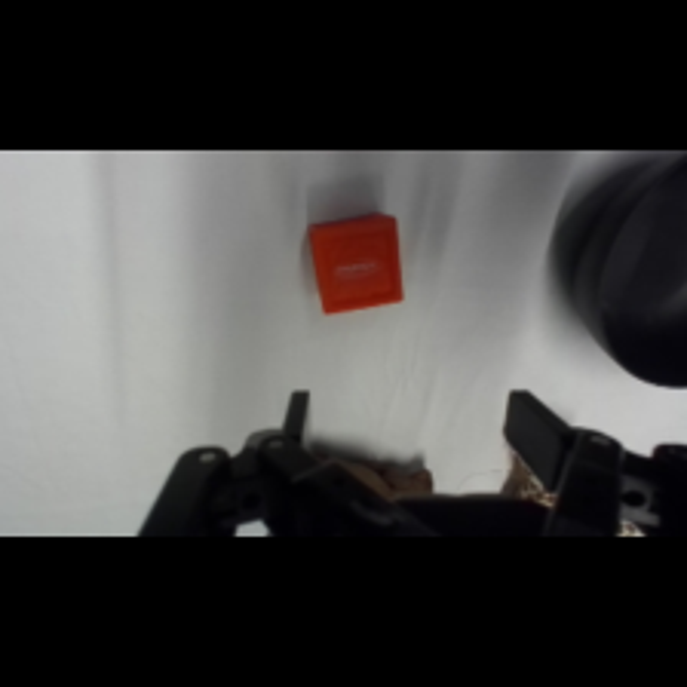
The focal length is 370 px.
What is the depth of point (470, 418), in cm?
34.6
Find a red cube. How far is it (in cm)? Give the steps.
Location: (354, 262)
Edges: (350, 217), (366, 305)
Span in the image = √((366 - 350)² + (305 - 217)²) = 89 px
Physical span ≈ 5.6 cm
Distance from the camera = focal length · physical span / span in the image = 370 · 5.6 / 89 = 23.3 cm
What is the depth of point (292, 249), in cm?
27.9
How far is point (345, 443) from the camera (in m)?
0.345
